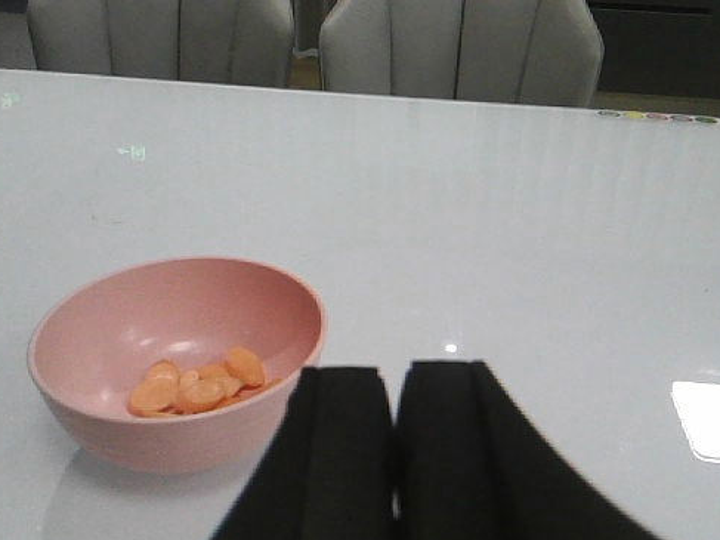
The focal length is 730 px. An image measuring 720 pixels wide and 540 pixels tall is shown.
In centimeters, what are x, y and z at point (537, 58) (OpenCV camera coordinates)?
(30.6, -36.5, 123.2)

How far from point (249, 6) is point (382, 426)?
1305mm

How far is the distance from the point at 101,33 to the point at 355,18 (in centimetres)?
49.2

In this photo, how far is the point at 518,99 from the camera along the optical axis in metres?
1.273

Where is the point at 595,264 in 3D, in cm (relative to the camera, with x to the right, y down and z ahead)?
(17.5, -0.5, 54.0)

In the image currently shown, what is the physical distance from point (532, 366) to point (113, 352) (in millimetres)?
233

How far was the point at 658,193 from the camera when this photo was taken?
0.659 m

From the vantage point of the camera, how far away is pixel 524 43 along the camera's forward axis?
1249 millimetres

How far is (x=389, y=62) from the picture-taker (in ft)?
4.236

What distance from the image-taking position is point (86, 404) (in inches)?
14.14

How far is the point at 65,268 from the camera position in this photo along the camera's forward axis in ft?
1.674

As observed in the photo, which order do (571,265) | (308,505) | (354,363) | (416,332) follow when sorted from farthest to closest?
(571,265), (416,332), (354,363), (308,505)

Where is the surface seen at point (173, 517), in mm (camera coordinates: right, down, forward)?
(-81, 107, 329)

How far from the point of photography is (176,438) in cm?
30.2

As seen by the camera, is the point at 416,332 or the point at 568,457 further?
the point at 416,332

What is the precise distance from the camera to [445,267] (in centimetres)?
52.9

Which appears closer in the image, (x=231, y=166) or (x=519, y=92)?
(x=231, y=166)

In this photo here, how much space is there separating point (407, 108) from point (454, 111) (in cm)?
5.6

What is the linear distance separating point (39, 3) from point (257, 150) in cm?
80.3

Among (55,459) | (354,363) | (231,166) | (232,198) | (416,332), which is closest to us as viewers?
(55,459)

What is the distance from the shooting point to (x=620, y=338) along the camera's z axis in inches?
18.07

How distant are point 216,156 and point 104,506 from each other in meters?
0.429

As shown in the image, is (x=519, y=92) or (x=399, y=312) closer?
(x=399, y=312)
